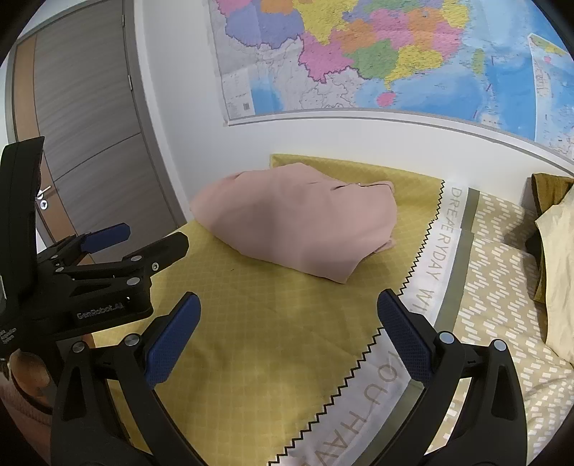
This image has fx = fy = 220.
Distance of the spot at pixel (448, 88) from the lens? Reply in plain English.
The spot at pixel (448, 88) has a depth from the camera of 23.1 centimetres.
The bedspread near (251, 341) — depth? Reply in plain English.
The estimated depth of the bedspread near (251, 341) from the camera is 19.4 centimetres.
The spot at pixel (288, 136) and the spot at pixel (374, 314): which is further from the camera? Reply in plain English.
Measured from the camera, the farther of the spot at pixel (288, 136) and the spot at pixel (374, 314) is the spot at pixel (288, 136).
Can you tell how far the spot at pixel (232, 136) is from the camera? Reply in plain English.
The z-distance from the camera to the spot at pixel (232, 136) is 67.7 centimetres.
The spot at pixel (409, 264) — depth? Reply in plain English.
The spot at pixel (409, 264) sits 23.5 centimetres from the camera.
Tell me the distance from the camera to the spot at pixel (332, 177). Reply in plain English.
From where the picture was taken, the spot at pixel (332, 177) is about 47.4 centimetres away.
